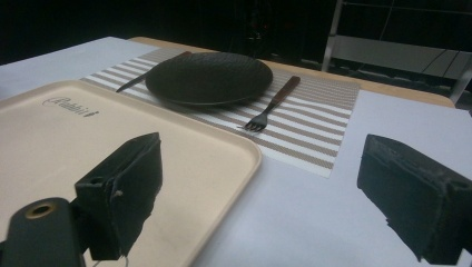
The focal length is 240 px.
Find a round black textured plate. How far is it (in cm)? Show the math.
Pixel: (202, 78)
Edges: (146, 78), (272, 78)
Size in pixels = 272 − 146 = 126 px
Actual size ≈ 20.2 cm
Depth = focal length × actual size / size in pixels = 240 × 20.2 / 126 = 38.5 cm
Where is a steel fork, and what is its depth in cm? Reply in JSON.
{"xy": [256, 125], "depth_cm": 31.9}
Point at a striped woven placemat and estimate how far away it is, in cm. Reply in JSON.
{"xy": [301, 138], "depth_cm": 29.8}
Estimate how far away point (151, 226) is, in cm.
20.0
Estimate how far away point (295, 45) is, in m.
1.742
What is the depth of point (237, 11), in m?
1.548
